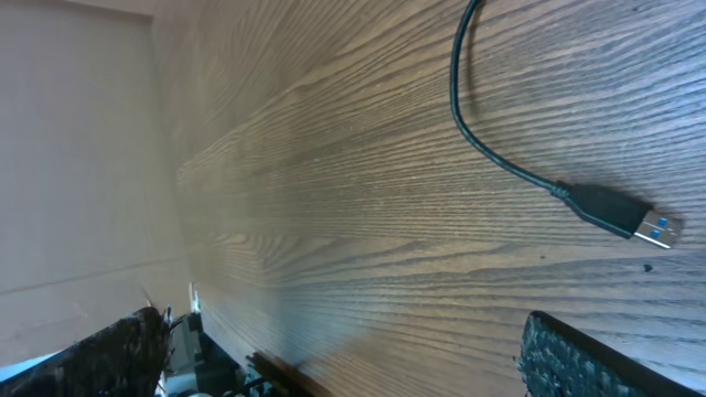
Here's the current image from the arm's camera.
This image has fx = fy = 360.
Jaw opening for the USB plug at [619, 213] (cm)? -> 1.7 cm.
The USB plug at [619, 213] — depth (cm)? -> 15.3 cm.
